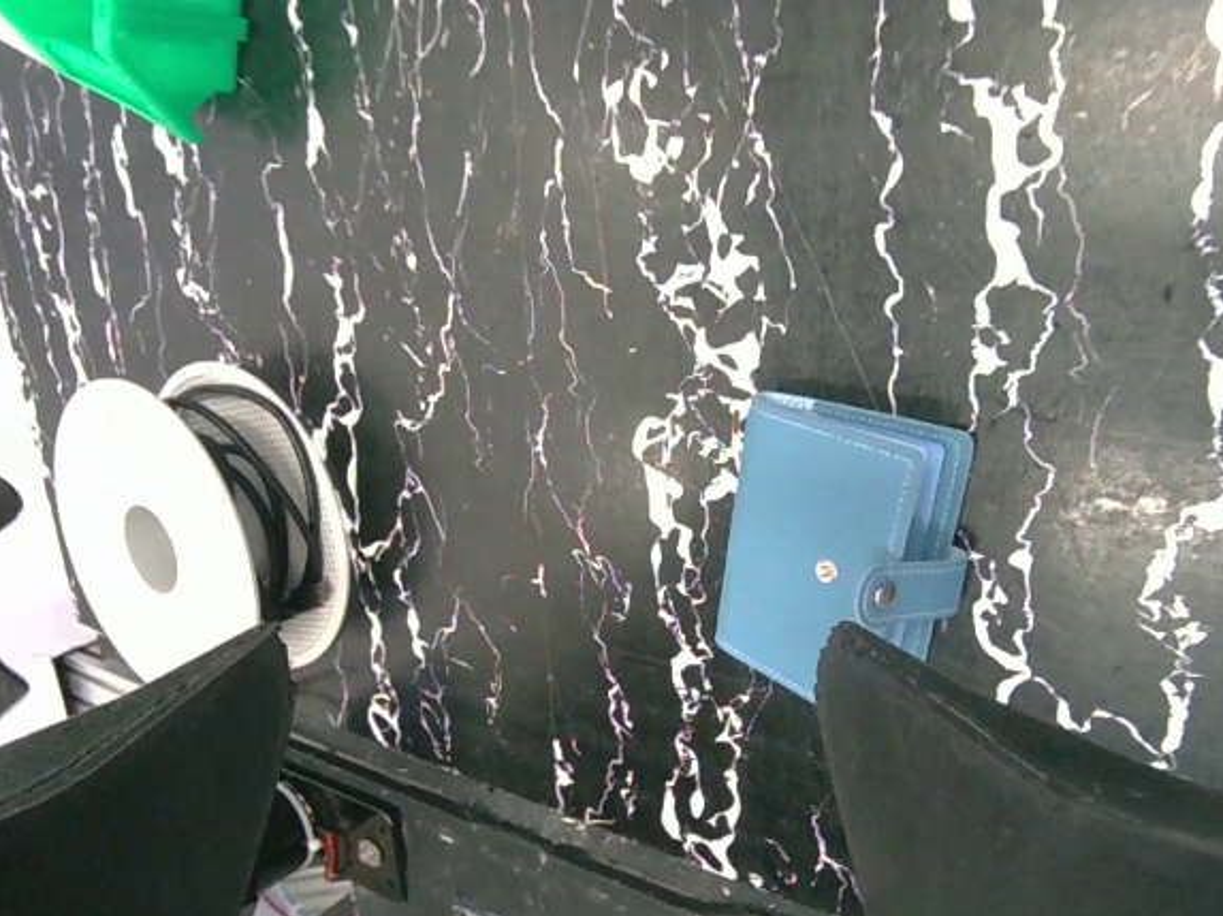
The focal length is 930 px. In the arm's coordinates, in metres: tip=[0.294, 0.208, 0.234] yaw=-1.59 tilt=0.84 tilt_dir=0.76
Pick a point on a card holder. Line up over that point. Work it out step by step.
Card holder: pixel (842, 554)
Going straight down, the gripper lands at: (943, 422)
Error right in the image: about -0.024 m
Error up in the image: about -0.047 m
Image right, in the arm's axes = (cos(yaw), sin(yaw)) = (cos(-1.59), sin(-1.59)) = (-0.019, -1.000)
Image up, in the arm's axes = (-sin(yaw), cos(yaw)) = (1.000, -0.019)
Move = error right * image right + error up * image up = -0.024 * (-0.019, -1.000) + (-0.047) * (1.000, -0.019) = (-0.047, 0.025) m
New position = tip + move = (0.294, 0.208) + (-0.047, 0.025) = (0.247, 0.233) m
Distance to move = sqrt((-0.047)^2 + 0.025^2) = 0.053 m
Lined up before the move (within 0.02 m)? 0.053 >= 0.02, so no
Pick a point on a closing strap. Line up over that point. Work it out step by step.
Closing strap: pixel (910, 588)
Going straight down, the gripper lands at: (943, 422)
Error right in the image: about 0.000 m
Error up in the image: about -0.055 m
Image right, in the arm's axes = (cos(yaw), sin(yaw)) = (cos(-1.59), sin(-1.59)) = (-0.019, -1.000)
Image up, in the arm's axes = (-sin(yaw), cos(yaw)) = (1.000, -0.019)
Move = error right * image right + error up * image up = 0.000 * (-0.019, -1.000) + (-0.055) * (1.000, -0.019) = (-0.055, 0.001) m
New position = tip + move = (0.294, 0.208) + (-0.055, 0.001) = (0.239, 0.209) m
Distance to move = sqrt((-0.055)^2 + 0.001^2) = 0.055 m
Lined up before the move (within 0.02 m)? 0.055 >= 0.02, so no
